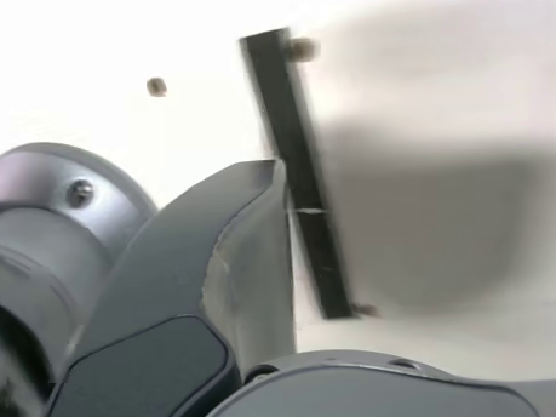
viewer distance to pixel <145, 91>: 8 inches
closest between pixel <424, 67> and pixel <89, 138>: pixel <424, 67>
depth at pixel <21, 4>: 8 inches
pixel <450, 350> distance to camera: 10 inches
